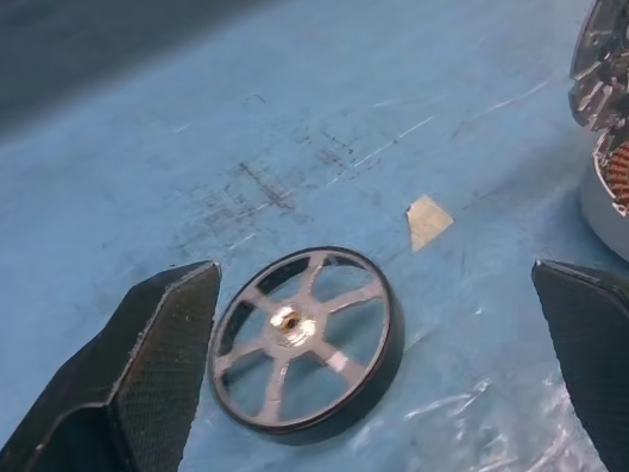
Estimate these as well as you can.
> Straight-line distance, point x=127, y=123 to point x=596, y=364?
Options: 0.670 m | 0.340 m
0.340 m
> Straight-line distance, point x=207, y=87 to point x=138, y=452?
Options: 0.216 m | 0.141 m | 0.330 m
0.330 m
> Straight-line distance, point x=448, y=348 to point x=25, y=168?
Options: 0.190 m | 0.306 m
0.306 m
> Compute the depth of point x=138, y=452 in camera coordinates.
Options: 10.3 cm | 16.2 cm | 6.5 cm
6.5 cm
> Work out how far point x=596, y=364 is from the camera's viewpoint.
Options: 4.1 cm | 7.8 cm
7.8 cm
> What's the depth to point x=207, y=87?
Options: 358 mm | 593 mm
358 mm
